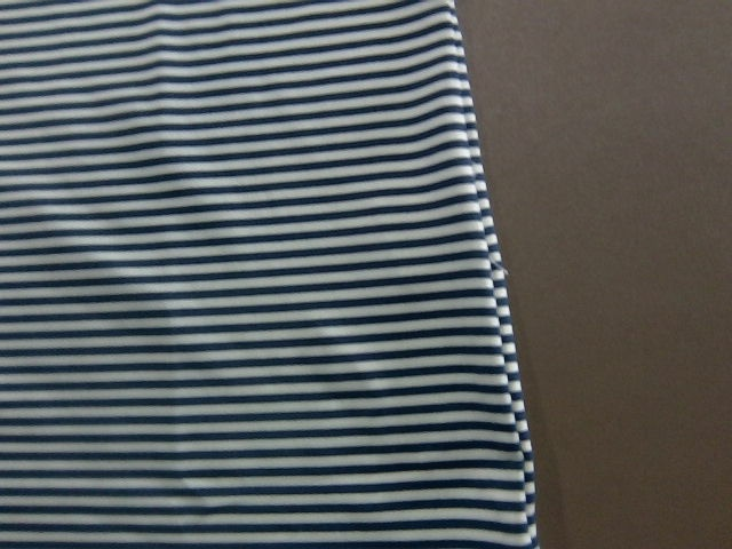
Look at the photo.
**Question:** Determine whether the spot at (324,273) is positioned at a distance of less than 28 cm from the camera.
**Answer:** Yes.

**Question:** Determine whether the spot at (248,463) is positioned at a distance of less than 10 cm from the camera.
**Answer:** No.

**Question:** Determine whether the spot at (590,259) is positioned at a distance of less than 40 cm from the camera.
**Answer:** Yes.

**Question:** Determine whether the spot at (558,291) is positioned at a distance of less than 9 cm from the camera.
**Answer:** No.

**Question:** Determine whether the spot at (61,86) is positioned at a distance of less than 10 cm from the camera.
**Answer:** No.

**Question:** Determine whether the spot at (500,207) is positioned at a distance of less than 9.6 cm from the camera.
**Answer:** No.

